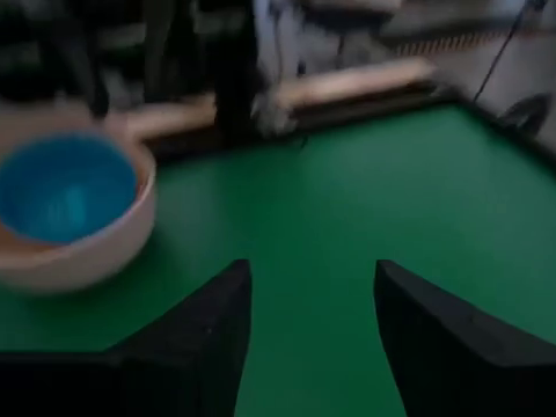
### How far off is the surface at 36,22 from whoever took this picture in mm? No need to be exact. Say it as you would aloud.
Two hundred twenty millimetres

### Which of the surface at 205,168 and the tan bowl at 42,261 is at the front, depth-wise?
The tan bowl at 42,261

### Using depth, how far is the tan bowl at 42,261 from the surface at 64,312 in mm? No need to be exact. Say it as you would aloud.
Eighty-eight millimetres

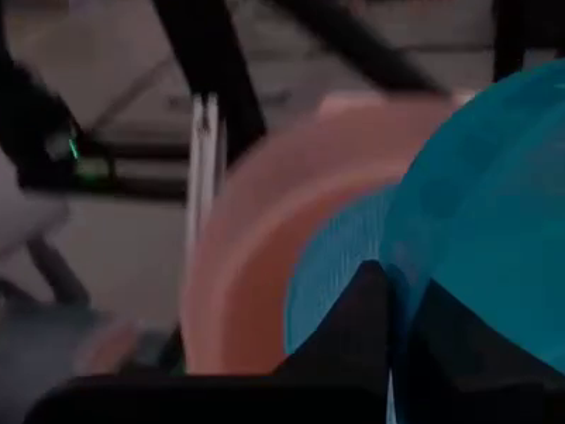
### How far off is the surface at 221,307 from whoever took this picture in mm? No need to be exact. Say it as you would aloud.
One hundred ninety-six millimetres

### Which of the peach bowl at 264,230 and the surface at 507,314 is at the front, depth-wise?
The surface at 507,314

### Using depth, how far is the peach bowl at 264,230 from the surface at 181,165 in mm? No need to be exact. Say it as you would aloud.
Two hundred sixty-three millimetres

